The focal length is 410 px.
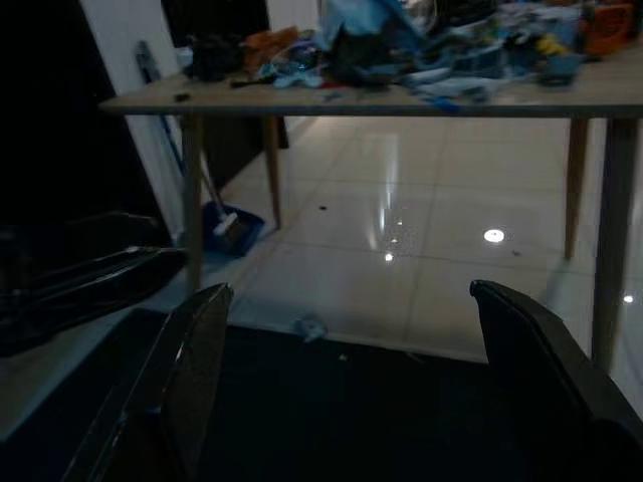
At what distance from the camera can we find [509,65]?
0.713 m

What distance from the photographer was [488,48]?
71.4cm

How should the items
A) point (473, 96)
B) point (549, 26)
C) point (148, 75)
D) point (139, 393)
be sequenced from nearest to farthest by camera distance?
point (139, 393)
point (473, 96)
point (549, 26)
point (148, 75)

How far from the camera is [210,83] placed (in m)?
0.945

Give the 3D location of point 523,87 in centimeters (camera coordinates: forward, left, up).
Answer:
(65.3, -32.6, 23.7)

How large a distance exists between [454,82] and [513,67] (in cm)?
13.8

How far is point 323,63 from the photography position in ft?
2.842

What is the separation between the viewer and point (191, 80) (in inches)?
39.47

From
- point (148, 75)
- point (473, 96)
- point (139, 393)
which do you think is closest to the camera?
point (139, 393)

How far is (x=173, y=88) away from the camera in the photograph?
947 mm

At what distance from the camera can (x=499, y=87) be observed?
0.664 metres

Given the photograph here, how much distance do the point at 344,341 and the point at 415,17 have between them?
33.29 inches

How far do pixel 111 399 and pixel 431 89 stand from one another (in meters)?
0.698

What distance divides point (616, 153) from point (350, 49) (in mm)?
500

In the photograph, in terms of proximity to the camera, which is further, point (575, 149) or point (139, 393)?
point (575, 149)

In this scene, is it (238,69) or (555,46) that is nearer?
(555,46)

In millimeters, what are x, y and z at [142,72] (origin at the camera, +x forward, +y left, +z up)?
(1350, 594, 539)

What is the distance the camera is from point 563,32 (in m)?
0.855

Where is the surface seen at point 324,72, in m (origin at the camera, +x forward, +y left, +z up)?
(0.830, -0.006, 0.331)

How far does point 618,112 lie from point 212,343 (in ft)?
2.148

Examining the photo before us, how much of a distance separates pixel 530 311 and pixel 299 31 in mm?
1026

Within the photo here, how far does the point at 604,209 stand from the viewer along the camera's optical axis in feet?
2.309

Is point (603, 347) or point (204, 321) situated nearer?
point (204, 321)
